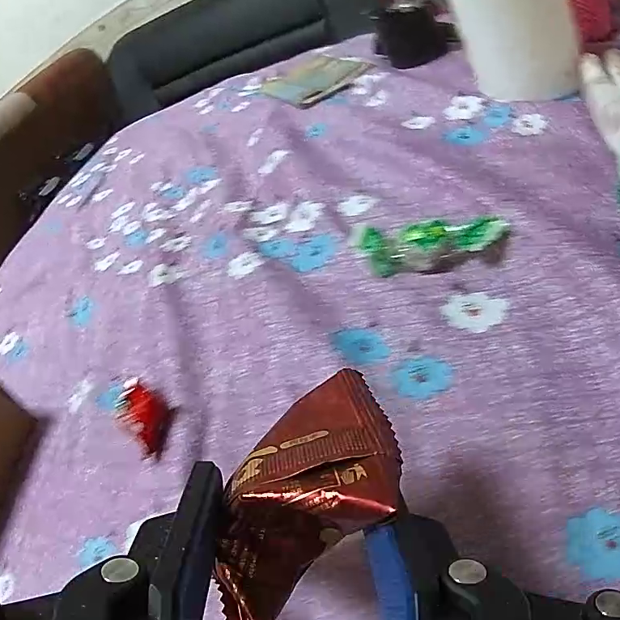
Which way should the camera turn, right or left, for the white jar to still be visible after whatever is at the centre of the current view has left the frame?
right
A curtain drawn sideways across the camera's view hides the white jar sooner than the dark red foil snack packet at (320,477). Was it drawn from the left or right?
right
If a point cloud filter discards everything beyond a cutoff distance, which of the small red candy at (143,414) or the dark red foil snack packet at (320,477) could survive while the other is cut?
the dark red foil snack packet
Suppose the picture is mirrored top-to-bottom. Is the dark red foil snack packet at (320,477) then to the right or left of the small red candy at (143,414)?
right
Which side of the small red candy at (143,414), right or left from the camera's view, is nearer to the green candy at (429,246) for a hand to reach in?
right
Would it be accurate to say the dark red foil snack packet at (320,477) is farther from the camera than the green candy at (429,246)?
no
